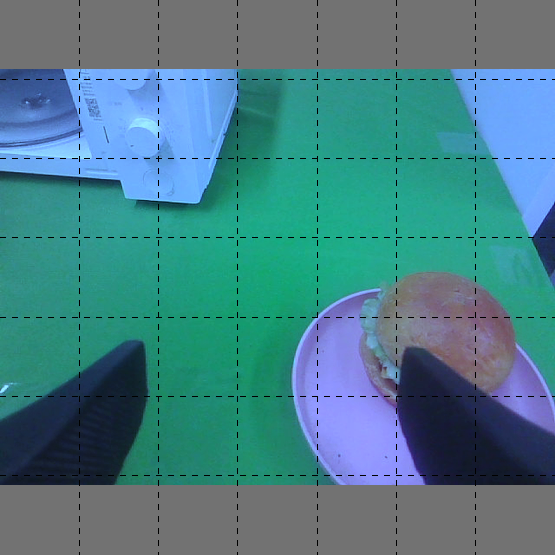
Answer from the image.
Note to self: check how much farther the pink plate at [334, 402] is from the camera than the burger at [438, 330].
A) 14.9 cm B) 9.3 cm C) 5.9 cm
C)
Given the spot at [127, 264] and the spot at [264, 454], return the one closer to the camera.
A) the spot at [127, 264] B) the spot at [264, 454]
B)
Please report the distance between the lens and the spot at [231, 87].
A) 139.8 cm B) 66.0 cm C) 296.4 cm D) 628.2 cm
B)
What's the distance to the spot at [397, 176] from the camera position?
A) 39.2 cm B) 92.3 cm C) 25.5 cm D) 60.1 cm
D)
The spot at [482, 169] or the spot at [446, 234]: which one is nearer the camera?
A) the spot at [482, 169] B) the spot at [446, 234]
B)
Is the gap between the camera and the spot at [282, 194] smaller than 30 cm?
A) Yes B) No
B)
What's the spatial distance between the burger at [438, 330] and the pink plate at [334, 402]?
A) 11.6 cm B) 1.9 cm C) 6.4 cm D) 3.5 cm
A)
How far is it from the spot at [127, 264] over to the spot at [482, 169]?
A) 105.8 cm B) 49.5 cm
B)
